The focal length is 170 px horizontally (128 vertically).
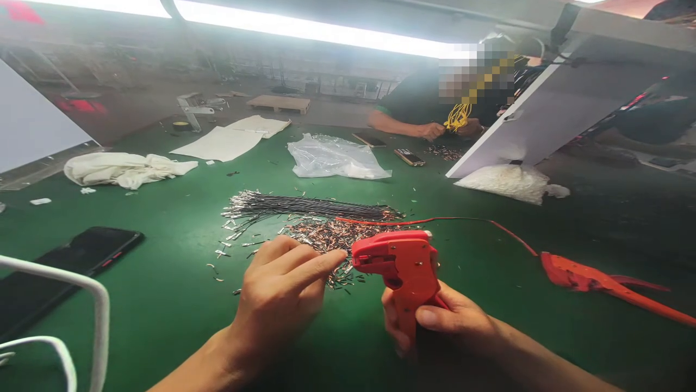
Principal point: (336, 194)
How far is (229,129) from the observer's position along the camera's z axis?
629mm

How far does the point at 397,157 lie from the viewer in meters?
0.596

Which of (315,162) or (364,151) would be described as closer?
(315,162)

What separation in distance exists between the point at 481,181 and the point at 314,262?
1.724 feet

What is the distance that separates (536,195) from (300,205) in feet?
1.897

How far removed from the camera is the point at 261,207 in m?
0.331

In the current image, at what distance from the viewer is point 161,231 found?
0.913 feet

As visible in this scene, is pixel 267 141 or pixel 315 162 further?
pixel 267 141

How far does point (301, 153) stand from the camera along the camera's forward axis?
461 mm

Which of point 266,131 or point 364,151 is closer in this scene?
point 364,151

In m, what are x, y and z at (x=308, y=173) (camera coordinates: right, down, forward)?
(-0.071, -0.069, 0.432)

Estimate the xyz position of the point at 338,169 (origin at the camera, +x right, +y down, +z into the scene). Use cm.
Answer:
(0.6, -9.0, 46.7)

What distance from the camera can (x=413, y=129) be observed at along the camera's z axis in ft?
2.407

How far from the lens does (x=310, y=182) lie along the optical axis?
42.5 centimetres

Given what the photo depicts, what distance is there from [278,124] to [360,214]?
2.119ft

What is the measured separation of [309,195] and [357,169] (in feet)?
0.511

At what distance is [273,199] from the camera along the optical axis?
34.9 centimetres

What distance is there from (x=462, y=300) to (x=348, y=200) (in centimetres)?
26.5

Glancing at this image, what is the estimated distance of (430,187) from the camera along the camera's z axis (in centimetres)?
46.6

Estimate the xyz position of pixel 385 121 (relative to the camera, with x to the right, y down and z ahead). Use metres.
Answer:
(0.224, -0.439, 0.779)

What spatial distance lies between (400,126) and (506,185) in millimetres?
511
